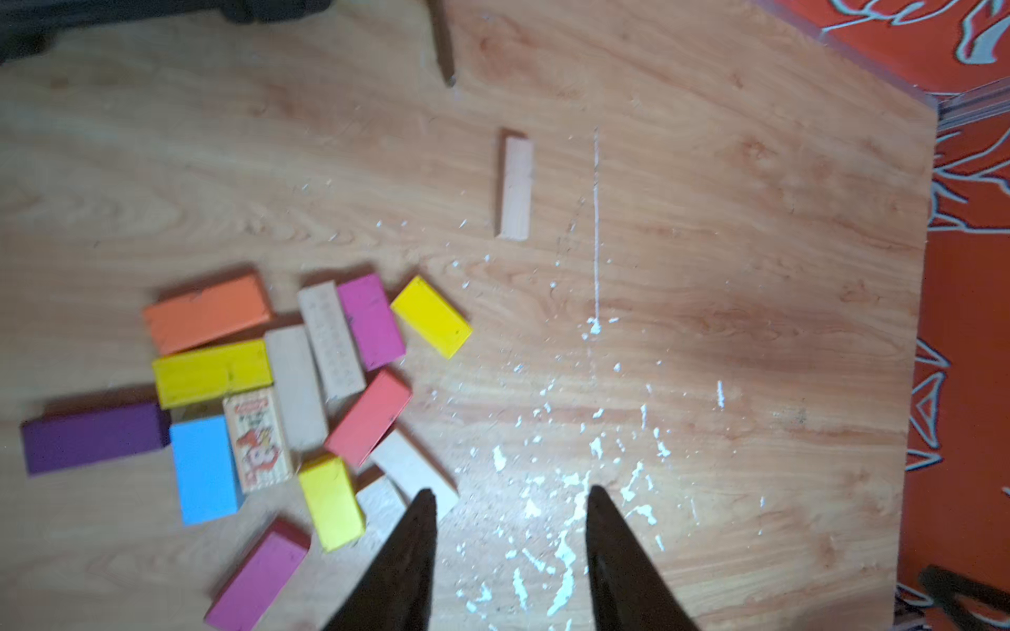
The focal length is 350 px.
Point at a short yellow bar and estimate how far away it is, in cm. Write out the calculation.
Pixel: (433, 317)
Edges: (403, 290), (463, 344)
Size in the image = sqrt((463 - 403)**2 + (344 - 290)**2) = 81 px
Physical size ~ 6.0 cm
Distance = focal length * physical size / size in the image = 350 * 6.0 / 81 = 25.9 cm
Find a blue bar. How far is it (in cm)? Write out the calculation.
Pixel: (204, 469)
Edges: (192, 419), (216, 519)
Size in the image = sqrt((216 - 192)**2 + (519 - 419)**2) = 103 px
Physical size ~ 6.2 cm
Distance = focal length * physical size / size in the image = 350 * 6.2 / 103 = 21.1 cm
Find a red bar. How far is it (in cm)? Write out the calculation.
Pixel: (369, 418)
Edges: (352, 404), (387, 431)
Size in the image = sqrt((387 - 352)**2 + (431 - 404)**2) = 44 px
Physical size ~ 3.1 cm
Distance = focal length * physical size / size in the image = 350 * 3.1 / 44 = 24.7 cm
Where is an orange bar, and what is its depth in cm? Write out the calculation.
Pixel: (206, 312)
Edges: (200, 290), (216, 340)
Size in the image = sqrt((216 - 200)**2 + (340 - 290)**2) = 52 px
Physical size ~ 3.1 cm
Distance = focal length * physical size / size in the image = 350 * 3.1 / 52 = 20.9 cm
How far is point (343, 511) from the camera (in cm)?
25.0
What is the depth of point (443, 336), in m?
0.272
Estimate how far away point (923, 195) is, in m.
0.520
